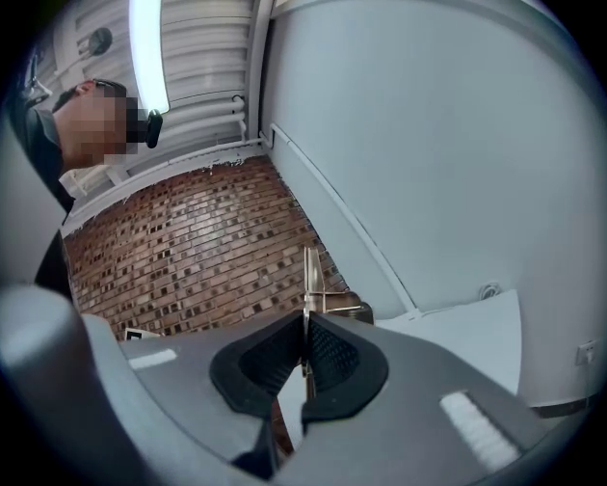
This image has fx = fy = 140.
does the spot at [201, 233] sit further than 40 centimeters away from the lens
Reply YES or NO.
YES
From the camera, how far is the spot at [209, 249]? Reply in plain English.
The picture puts the spot at [209, 249] at a depth of 85.0 centimeters.
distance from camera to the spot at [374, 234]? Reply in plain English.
Looking through the camera, the spot at [374, 234] is about 59.8 centimeters away.
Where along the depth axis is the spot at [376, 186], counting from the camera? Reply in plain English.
Measured from the camera, the spot at [376, 186] is 50.4 centimeters away.
